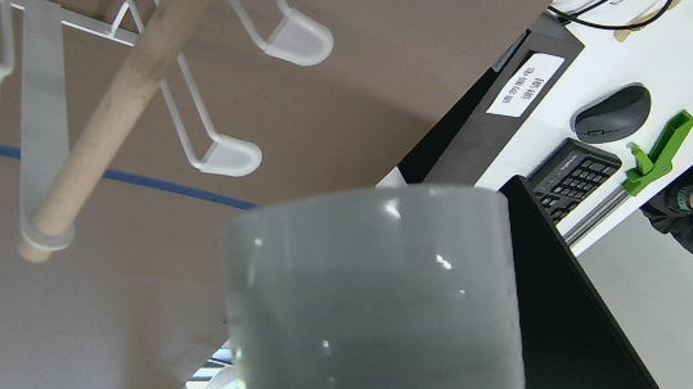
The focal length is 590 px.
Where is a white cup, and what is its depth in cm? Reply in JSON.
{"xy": [373, 302], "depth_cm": 11.2}
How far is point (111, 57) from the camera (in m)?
0.383
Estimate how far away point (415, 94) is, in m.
0.504
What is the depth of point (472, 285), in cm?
11.9
